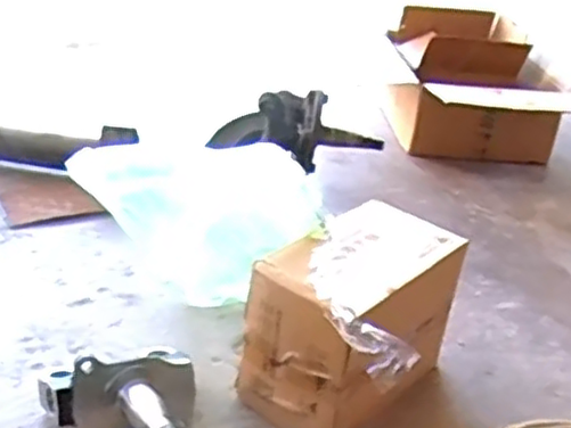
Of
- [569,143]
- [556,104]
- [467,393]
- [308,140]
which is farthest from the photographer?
[569,143]

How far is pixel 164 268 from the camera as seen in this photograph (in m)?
1.127

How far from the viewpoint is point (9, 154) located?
53.67 inches

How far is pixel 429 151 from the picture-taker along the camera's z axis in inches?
63.05

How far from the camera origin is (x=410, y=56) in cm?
172.8

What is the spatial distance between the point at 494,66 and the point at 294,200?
0.802 meters

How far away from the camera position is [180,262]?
1.118 metres

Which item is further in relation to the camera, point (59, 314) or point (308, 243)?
point (59, 314)

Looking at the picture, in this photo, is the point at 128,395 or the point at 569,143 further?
the point at 569,143

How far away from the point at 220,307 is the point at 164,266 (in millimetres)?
115

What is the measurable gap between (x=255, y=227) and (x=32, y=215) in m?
0.420

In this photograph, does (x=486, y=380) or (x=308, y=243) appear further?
(x=486, y=380)

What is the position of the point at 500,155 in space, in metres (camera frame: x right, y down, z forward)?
(0.448, -0.122, 1.589)

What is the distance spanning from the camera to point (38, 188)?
1.341 metres

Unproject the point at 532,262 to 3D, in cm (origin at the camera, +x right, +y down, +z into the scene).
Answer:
(40.8, 8.0, 126.0)

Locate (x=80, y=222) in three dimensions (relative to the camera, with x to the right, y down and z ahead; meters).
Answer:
(-0.334, 0.014, 1.250)

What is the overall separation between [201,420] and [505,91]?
95.1cm

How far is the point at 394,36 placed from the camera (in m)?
1.781

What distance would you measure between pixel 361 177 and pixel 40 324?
0.730 m

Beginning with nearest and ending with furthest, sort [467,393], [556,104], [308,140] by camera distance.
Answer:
[467,393] → [308,140] → [556,104]

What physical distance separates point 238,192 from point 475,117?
0.660 m

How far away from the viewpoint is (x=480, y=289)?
3.903 feet

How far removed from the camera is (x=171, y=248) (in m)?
1.130
